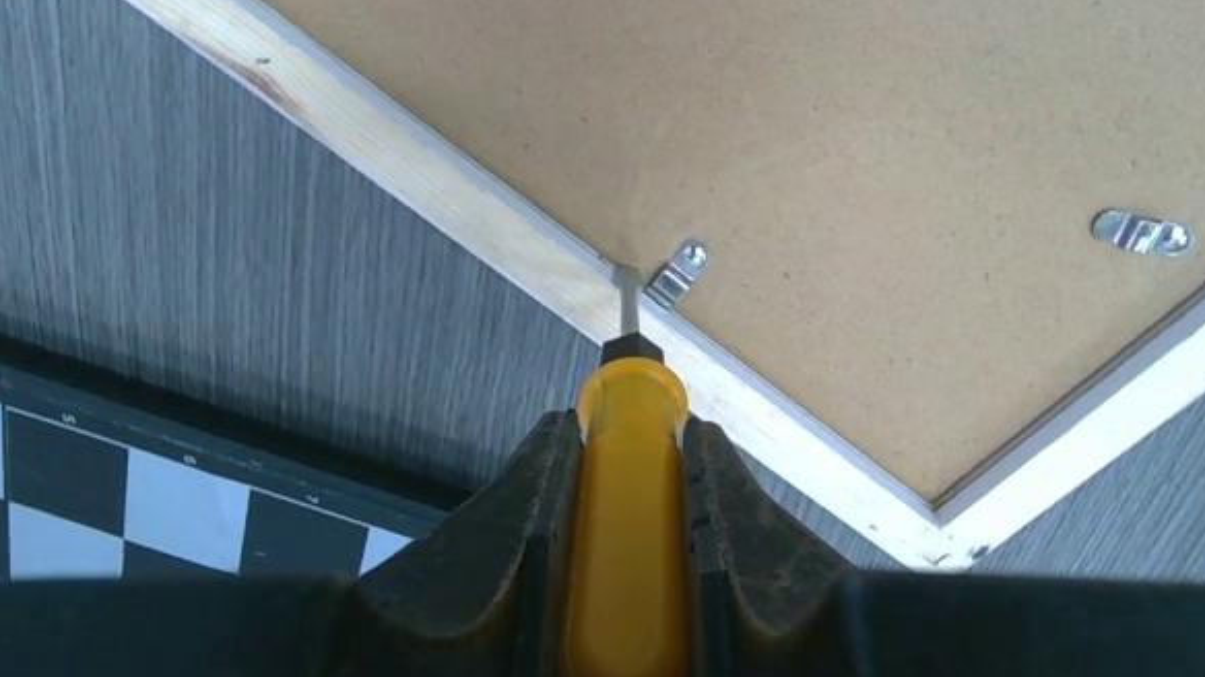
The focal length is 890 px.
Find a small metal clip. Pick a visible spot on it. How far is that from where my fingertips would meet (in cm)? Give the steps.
Where the fingertips would meet: pixel (626, 435), depth ≈ 14.9 cm
Small metal clip: pixel (1135, 234), depth ≈ 20.1 cm
Ahead = object depth − fingertip depth = 20.1 − 14.9 = 5.2 cm
Right of the fingertips ≈ 11.5 cm
Down from the fingertips ≈ -3.9 cm
Total distance = √(ahead² + right² + down²) = √(5.2² + 11.5² + (-3.9)²) = 13.2 cm
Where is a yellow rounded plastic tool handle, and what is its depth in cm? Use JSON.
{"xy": [626, 413], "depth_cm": 12.7}
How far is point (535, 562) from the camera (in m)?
0.08
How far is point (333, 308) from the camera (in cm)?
24.4
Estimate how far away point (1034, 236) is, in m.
0.20
